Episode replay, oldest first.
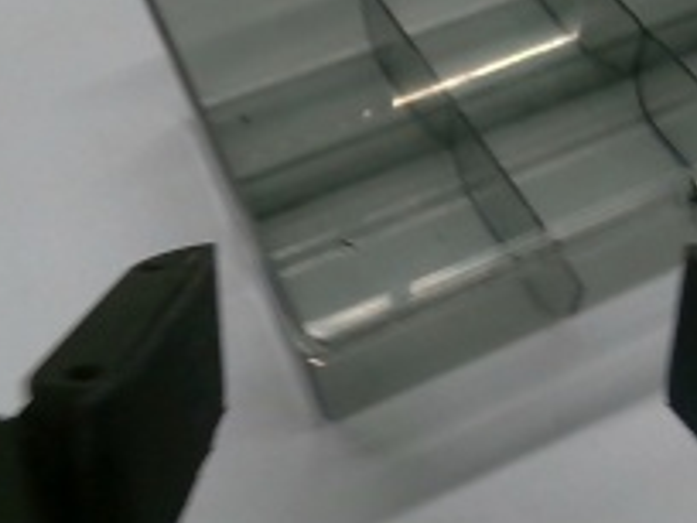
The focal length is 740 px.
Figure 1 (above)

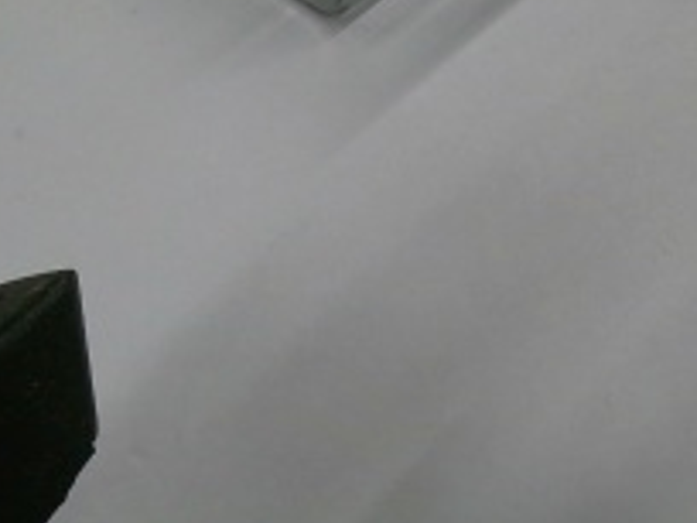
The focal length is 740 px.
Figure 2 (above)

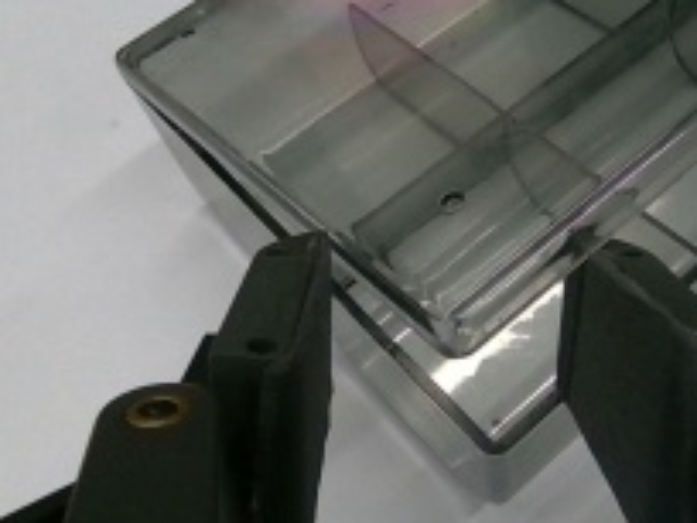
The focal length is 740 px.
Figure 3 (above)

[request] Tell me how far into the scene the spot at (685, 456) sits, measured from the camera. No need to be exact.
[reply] Around 7 centimeters.
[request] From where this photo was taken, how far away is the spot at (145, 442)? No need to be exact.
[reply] That's 7 centimeters.
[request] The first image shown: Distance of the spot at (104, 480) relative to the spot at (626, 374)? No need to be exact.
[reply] I'd say 13 centimeters.
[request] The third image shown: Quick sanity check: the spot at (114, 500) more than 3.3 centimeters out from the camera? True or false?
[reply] True.
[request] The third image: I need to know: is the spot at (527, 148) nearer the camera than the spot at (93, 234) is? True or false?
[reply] True.
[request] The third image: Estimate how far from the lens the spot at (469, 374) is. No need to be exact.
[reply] 16 centimeters, roughly.
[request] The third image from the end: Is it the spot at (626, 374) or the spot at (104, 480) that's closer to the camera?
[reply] The spot at (104, 480), I think.
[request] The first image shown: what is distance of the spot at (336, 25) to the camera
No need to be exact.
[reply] Around 24 centimeters.
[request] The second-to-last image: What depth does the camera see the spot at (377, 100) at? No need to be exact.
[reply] Maybe 18 centimeters.
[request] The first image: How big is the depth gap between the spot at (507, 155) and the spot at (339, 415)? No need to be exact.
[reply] Roughly 4 centimeters.
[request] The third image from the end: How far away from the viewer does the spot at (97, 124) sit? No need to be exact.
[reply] I'd say 23 centimeters.
